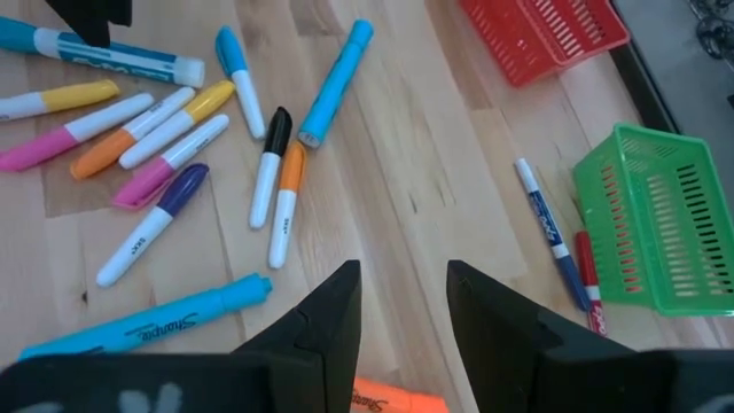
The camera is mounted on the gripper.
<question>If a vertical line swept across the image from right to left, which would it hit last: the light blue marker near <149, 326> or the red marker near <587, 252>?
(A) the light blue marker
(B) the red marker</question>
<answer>A</answer>
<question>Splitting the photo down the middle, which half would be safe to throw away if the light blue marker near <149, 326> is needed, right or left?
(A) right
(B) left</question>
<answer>A</answer>
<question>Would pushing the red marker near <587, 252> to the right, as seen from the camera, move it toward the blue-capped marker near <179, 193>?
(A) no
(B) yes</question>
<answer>A</answer>
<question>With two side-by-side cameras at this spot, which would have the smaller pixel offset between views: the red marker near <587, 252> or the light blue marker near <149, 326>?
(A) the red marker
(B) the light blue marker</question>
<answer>A</answer>
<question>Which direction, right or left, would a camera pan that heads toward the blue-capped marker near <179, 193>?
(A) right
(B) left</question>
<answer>B</answer>
